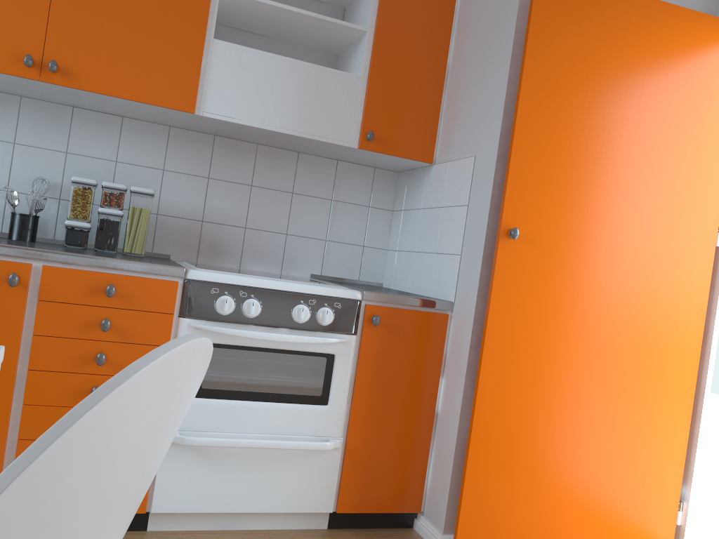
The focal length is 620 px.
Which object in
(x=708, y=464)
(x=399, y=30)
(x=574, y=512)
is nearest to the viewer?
(x=574, y=512)

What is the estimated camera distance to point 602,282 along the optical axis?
2.18 m

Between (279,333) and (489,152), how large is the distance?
983mm

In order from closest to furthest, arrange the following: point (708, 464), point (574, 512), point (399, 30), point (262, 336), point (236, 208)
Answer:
point (262, 336) < point (574, 512) < point (399, 30) < point (236, 208) < point (708, 464)

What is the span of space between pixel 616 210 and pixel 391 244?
40.8 inches

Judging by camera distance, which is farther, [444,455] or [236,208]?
[236,208]

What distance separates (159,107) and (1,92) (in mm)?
655

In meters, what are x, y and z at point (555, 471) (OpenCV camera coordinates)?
(0.74, 0.73, 2.16)

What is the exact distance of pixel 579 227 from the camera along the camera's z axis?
2147 millimetres

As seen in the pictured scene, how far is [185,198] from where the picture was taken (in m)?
2.63

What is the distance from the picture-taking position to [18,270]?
1.83m

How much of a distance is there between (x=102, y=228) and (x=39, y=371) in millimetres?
654

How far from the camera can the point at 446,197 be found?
2.47 metres

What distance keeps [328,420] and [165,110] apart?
1272 millimetres

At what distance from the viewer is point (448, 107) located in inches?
101

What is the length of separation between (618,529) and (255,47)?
238cm

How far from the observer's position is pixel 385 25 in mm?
2506

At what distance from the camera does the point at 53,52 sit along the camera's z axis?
2.11 m

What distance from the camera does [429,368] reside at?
2.29 m

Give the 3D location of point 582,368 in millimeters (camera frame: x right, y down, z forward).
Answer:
(842, 368, 2168)

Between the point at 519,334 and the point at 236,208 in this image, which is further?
the point at 236,208

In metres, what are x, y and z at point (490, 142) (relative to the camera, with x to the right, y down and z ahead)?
(0.54, -0.43, 2.23)

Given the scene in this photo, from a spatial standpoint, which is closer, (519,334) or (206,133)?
(519,334)
